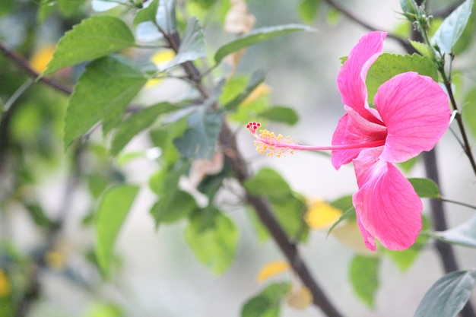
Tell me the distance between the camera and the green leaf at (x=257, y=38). 52.6 centimeters
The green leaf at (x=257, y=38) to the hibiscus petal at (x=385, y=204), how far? 17.9 centimeters
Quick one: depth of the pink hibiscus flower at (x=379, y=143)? 40.4 centimeters
